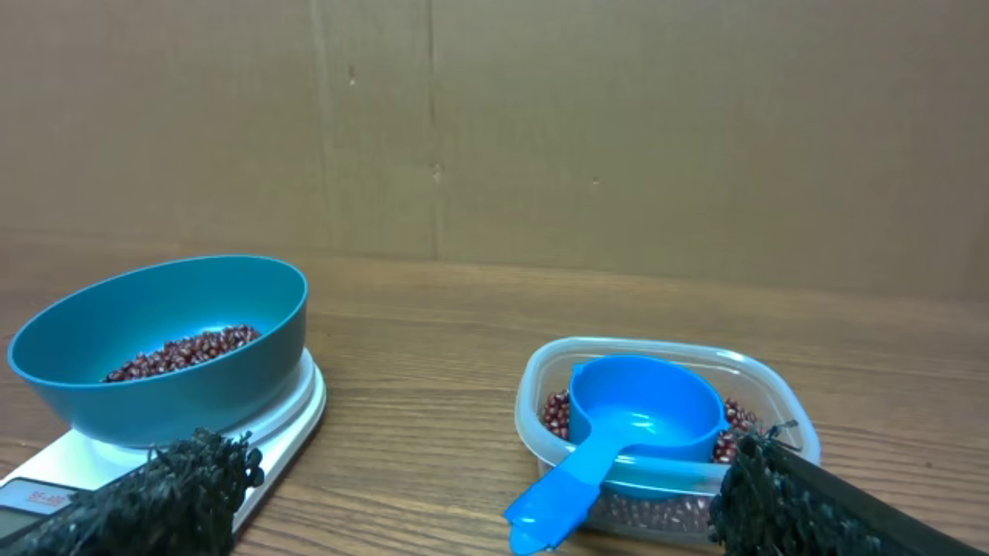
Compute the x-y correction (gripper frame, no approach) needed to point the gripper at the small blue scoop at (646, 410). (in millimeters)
101 millimeters to the right, 145 millimeters down

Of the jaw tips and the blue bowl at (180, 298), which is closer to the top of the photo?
the blue bowl at (180, 298)

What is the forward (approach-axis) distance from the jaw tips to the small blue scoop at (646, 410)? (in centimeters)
19.0 centimeters

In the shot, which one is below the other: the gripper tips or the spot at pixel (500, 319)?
the gripper tips

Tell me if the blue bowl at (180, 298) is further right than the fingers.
no

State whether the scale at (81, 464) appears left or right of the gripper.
left

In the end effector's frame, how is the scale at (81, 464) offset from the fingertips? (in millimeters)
257 millimeters to the left, 165 millimeters down, 159 millimeters forward

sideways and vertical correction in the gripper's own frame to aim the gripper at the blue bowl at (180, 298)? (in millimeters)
247 millimeters to the left, 109 millimeters down

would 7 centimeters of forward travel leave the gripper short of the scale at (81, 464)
yes

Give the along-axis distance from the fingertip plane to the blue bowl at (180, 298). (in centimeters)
27.6 centimeters

